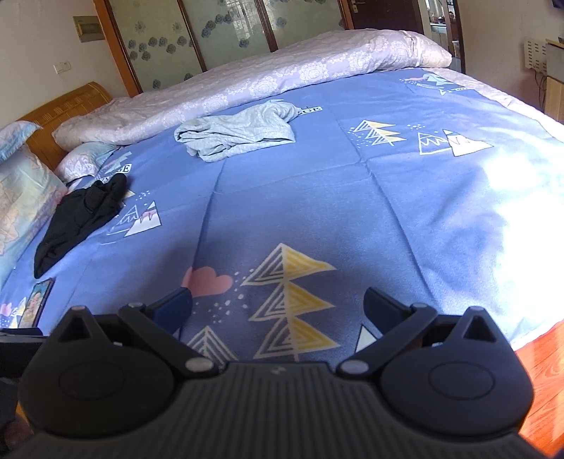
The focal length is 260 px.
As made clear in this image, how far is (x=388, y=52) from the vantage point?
30.09 inches

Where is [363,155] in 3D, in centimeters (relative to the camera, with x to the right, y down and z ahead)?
(13.9, -11.9, 40.6)

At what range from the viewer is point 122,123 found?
3.477 feet

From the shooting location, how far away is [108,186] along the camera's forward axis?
21.95 inches

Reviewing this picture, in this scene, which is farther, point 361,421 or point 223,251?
point 223,251

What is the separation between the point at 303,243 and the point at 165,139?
0.73 metres

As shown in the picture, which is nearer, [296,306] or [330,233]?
[296,306]

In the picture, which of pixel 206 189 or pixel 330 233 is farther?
pixel 206 189

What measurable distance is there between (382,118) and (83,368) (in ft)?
1.99

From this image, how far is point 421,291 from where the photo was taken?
0.666 ft

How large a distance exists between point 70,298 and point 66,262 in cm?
14.3

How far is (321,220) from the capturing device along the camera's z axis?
1.034 ft

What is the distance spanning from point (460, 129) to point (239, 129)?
46.8cm

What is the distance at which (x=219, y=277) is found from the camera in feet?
0.94

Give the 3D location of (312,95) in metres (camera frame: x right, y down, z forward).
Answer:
(0.108, -0.424, 0.762)

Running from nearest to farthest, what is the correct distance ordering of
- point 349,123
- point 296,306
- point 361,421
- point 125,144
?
point 361,421 → point 296,306 → point 349,123 → point 125,144

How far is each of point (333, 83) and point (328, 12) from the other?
5.104 ft

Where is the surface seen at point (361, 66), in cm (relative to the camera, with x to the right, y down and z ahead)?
(30.5, -59.4, 80.1)

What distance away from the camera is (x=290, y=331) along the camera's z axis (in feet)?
0.69

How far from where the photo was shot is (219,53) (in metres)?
1.89

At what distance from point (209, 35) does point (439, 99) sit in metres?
2.08

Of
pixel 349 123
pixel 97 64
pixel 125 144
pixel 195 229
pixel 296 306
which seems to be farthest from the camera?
pixel 97 64

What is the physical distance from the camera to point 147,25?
159.7 centimetres
